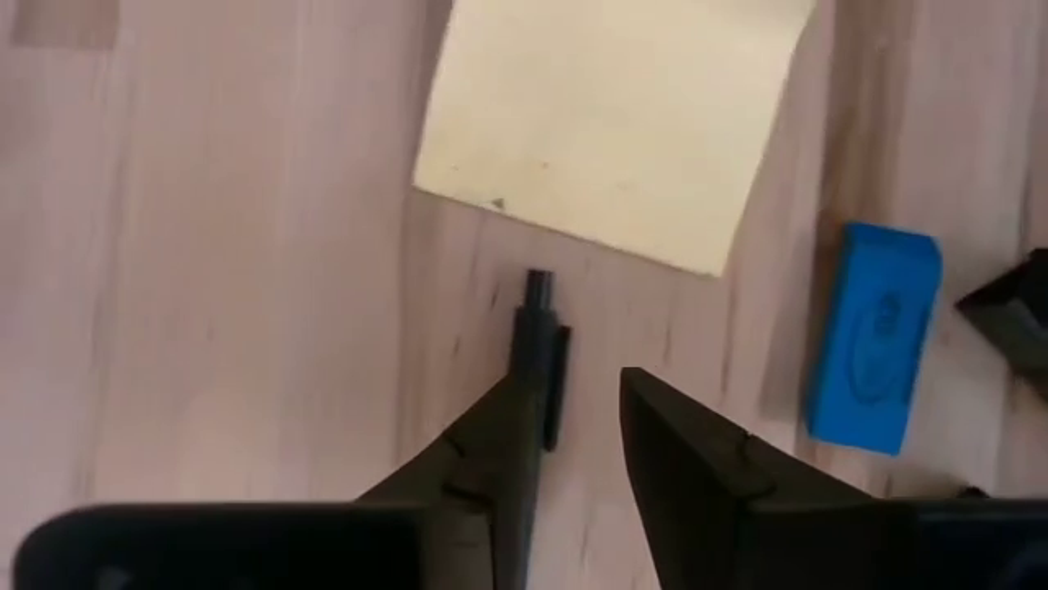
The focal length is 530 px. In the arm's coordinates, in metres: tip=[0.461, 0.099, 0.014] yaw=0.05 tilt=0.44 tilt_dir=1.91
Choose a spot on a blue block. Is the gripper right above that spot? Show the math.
Blue block: pixel (889, 272)
Spot straight below the gripper: (587, 378)
Offset right in the image: about 0.066 m
Offset up in the image: about 0.024 m
Image right, in the arm's axes = (cos(yaw), sin(yaw)) = (cos(0.05), sin(0.05)) = (0.999, 0.050)
Image up, in the arm's axes = (-sin(yaw), cos(yaw)) = (-0.050, 0.999)
Move = offset right * image right + offset up * image up = 0.066 * (0.999, 0.050) + 0.024 * (-0.050, 0.999) = (0.065, 0.027) m
New position = tip + move = (0.461, 0.099) + (0.065, 0.027) = (0.526, 0.126) m
Length of the move = sqrt(0.065^2 + 0.027^2) = 0.070 m
Lined up (within 0.02 m)? 0.070 >= 0.02, so no
